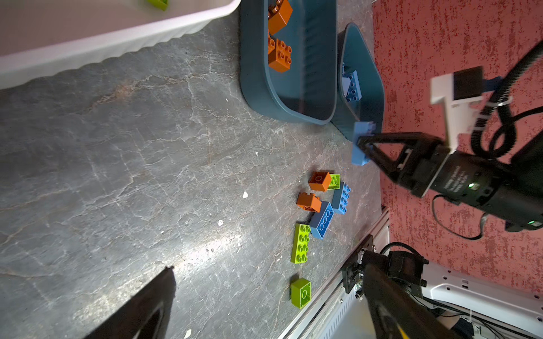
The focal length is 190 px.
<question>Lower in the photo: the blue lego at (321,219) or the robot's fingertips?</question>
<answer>In the photo, the robot's fingertips appear lower than the blue lego at (321,219).</answer>
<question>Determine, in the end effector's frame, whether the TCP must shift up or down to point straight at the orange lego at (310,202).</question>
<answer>Move the gripper down.</answer>
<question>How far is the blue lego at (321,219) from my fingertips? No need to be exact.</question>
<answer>It's 0.29 m.</answer>
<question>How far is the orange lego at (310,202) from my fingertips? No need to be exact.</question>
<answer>It's 0.25 m.</answer>
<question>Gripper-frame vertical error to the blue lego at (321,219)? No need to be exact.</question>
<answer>Move the gripper 0.16 m down.</answer>
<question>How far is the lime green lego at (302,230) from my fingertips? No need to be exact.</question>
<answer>It's 0.26 m.</answer>
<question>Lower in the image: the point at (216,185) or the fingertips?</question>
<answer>The fingertips are lower in the image.</answer>
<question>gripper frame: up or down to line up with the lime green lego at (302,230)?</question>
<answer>Go down.</answer>
